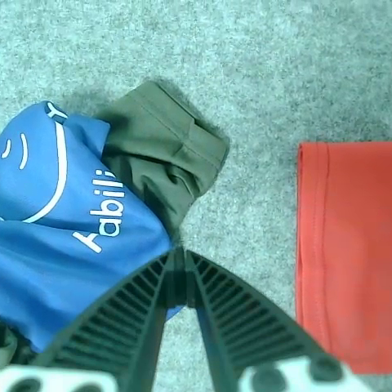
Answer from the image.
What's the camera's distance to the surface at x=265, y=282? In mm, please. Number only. 250
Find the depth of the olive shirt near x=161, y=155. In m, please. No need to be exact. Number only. 0.24
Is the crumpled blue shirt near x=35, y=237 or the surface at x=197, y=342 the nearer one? crumpled blue shirt near x=35, y=237
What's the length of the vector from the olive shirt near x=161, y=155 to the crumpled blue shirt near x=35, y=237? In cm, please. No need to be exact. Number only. 9
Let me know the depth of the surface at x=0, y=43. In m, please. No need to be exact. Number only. 0.27
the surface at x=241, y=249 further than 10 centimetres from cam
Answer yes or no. Yes
